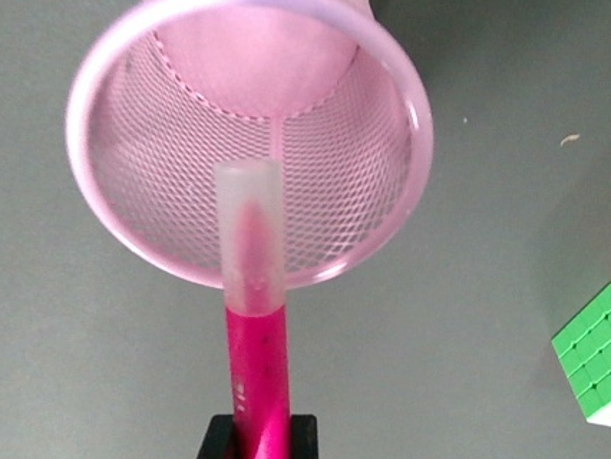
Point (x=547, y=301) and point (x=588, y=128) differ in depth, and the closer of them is point (x=588, y=128).
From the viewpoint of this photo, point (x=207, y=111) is 0.220 metres away.
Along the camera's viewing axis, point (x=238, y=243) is 0.124 metres out.
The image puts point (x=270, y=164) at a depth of 0.120 metres.
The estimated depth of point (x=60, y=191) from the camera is 0.258 metres.
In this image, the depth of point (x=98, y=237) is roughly 0.278 metres.
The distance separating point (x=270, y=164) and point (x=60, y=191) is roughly 0.175 metres.
